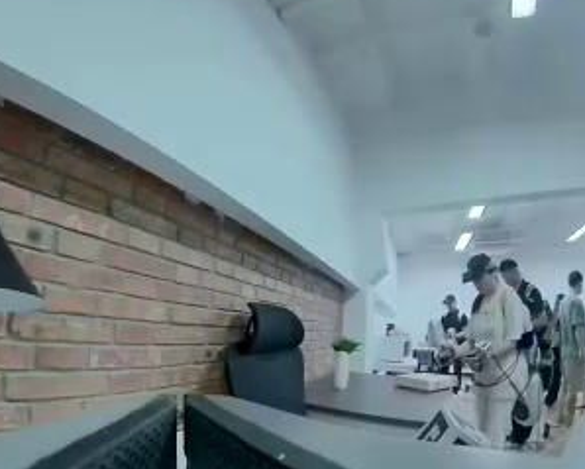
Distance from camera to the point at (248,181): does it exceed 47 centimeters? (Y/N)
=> Y.
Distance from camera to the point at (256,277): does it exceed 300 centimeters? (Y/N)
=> N.
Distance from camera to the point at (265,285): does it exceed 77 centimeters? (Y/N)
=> Y.
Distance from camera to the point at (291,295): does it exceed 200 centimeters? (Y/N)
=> N.
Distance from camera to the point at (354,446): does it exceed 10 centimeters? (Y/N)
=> N.
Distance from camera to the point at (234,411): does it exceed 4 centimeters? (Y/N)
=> Y.
